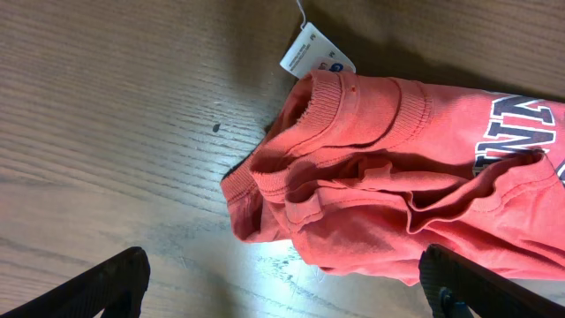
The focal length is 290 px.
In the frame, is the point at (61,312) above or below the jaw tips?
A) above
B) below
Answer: B)
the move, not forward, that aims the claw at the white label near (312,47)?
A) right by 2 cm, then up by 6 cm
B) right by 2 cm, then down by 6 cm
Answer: A)
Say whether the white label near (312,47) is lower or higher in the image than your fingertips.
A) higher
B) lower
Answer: A)
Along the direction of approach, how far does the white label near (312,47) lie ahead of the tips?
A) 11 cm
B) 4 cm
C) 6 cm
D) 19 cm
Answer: A)
